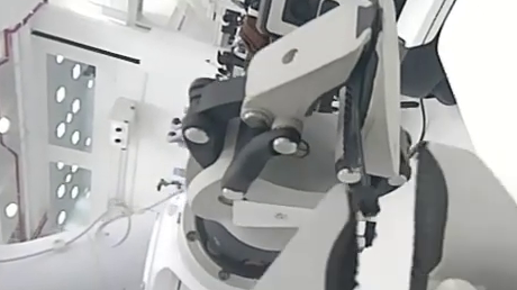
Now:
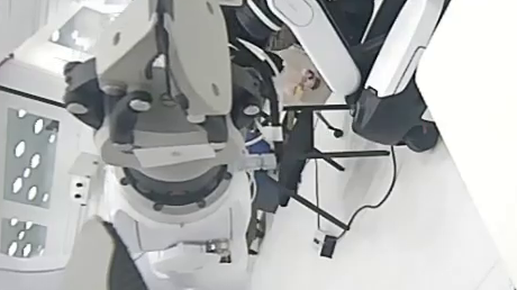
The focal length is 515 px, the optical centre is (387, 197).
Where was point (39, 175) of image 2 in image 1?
[81, 120]
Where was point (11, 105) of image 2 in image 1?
[49, 50]
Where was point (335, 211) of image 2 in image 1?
hidden
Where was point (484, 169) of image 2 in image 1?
[504, 178]
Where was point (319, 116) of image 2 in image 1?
hidden
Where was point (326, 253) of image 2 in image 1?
hidden
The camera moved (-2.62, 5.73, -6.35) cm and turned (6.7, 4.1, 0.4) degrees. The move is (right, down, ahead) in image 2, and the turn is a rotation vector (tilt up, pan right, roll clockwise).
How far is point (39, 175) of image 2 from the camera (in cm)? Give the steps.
Match in image 1: (81, 120)
Lens distortion: too large to triangulate
Depth by eye ≈ 533.8 cm
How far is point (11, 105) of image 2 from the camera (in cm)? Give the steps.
Match in image 1: (49, 50)
Lens distortion: too large to triangulate
Depth by eye ≈ 514.7 cm
